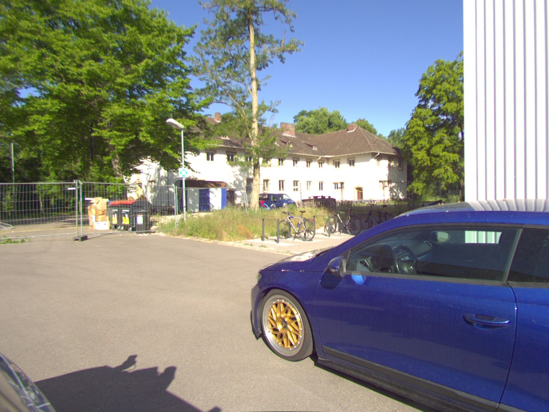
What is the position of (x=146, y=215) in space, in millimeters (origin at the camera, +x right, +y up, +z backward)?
(-5562, -404, -15126)

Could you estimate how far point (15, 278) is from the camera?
6738mm

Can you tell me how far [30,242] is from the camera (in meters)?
14.4

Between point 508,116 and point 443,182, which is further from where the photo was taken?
point 443,182

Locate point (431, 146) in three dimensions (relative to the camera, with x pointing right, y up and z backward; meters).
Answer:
(22.01, 8.04, -46.98)

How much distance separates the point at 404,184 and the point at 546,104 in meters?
50.5

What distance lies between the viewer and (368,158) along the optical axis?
47670 mm

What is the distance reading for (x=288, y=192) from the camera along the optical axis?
47.6 meters

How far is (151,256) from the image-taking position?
9.49 metres

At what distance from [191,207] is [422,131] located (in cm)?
3119

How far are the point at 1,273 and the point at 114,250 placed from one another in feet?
12.5

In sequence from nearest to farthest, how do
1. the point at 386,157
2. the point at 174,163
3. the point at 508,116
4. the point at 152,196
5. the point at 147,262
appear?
the point at 508,116 → the point at 147,262 → the point at 174,163 → the point at 152,196 → the point at 386,157

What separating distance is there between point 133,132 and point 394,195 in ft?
139

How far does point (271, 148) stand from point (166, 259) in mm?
14666

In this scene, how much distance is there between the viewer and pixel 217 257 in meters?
9.17

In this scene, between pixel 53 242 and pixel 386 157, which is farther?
pixel 386 157

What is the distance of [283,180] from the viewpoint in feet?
155

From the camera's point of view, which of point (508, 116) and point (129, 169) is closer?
point (508, 116)

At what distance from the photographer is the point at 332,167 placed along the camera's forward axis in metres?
52.6

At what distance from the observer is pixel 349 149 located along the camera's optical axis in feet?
169

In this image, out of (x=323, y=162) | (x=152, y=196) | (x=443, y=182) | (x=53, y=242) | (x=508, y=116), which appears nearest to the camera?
(x=508, y=116)

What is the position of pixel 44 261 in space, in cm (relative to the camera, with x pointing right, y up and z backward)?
(-570, -134, -874)

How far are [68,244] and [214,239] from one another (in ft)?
17.7
